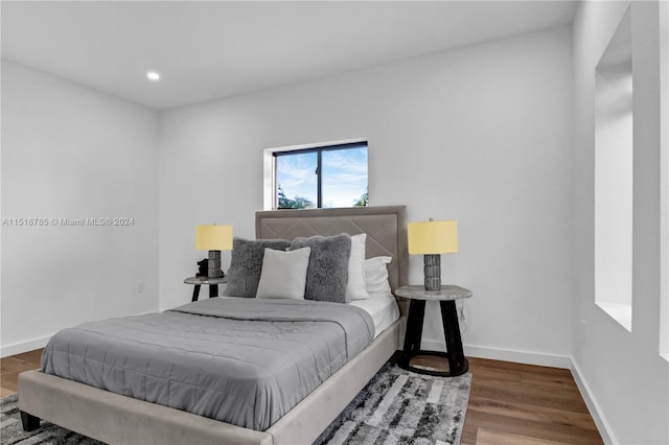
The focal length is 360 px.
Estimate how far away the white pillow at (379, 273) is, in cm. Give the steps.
Edge pixels: (378, 256), (378, 294)
True size ~ 34.8 cm
Size in the image = 294 - 256 = 38 px
Depth = focal length * true size / size in the image = 360 * 34.8 / 38 = 329.7 cm
